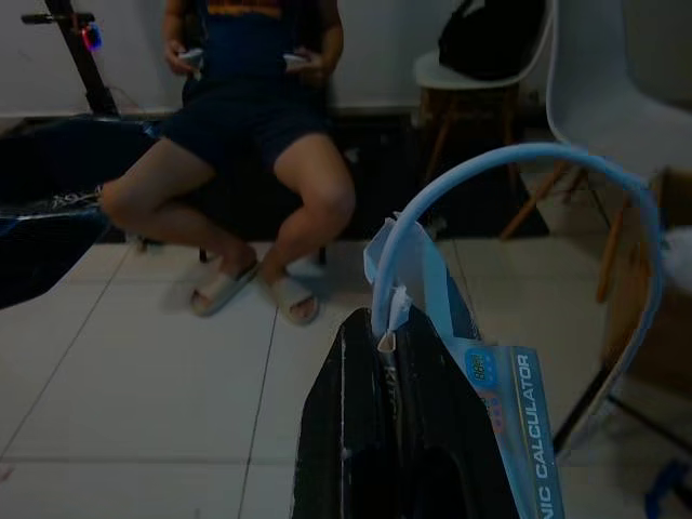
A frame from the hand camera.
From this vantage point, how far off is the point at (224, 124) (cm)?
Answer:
Depth: 100.0 cm.
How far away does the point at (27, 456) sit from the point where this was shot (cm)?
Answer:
The point at (27, 456) sits about 89.6 cm away.
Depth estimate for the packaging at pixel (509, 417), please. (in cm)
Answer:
Maybe 10.6 cm.
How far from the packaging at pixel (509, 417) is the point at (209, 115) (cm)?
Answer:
102.1 cm or so.
